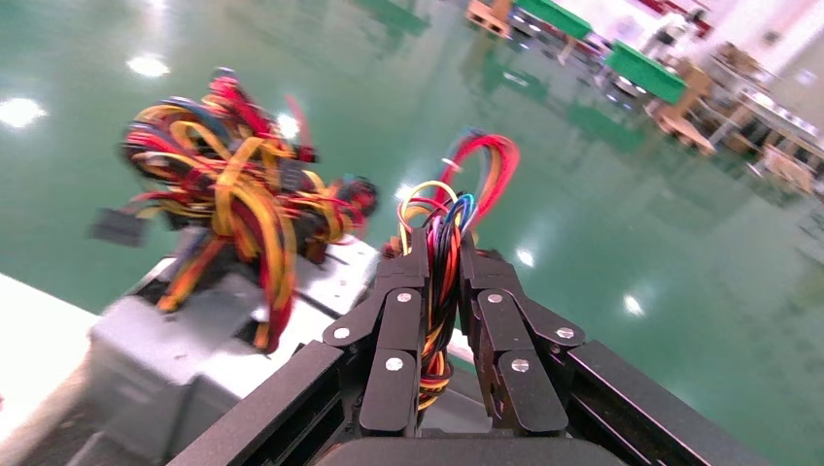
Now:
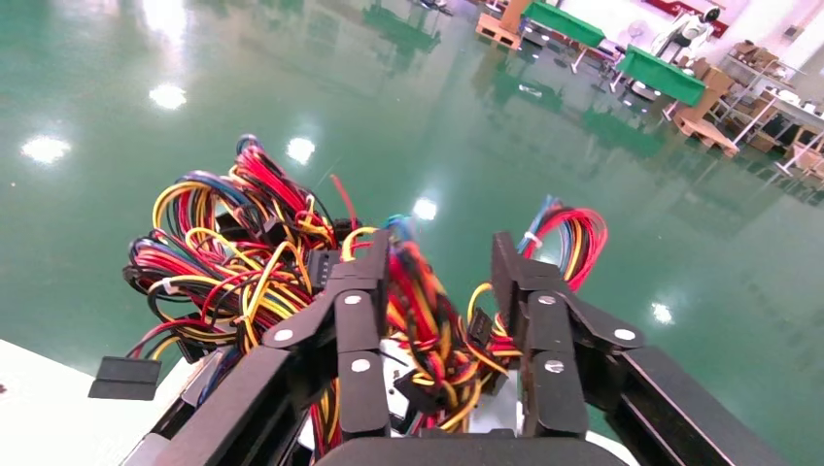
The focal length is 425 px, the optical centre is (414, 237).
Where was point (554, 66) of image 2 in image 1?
[541, 57]
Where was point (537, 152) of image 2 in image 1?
[520, 141]
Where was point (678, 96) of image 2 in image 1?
[660, 94]
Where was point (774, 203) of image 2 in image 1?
[745, 203]
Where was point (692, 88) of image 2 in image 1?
[673, 87]
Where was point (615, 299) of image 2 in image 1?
[587, 285]
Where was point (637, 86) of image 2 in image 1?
[622, 82]
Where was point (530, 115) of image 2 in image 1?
[515, 103]
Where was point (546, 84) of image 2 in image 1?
[533, 75]
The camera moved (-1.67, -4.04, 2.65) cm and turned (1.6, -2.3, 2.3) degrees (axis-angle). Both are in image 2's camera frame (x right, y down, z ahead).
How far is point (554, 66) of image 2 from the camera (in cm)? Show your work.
Match in image 1: (541, 57)
Lens distortion: small
Without the rotation = (541, 57) rotated by (-1.6, 2.3, -2.3) degrees = (551, 63)
Disparity in x = 551 − 554 = -3 px, too small to triangulate
Depth ≈ 478.8 cm
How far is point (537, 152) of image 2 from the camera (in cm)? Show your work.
Match in image 1: (520, 141)
Lens distortion: small
Without the rotation = (520, 141) rotated by (-1.6, 2.3, -2.3) degrees = (534, 148)
Disparity in y = 148 − 152 = -4 px, too small to triangulate
Depth ≈ 304.2 cm
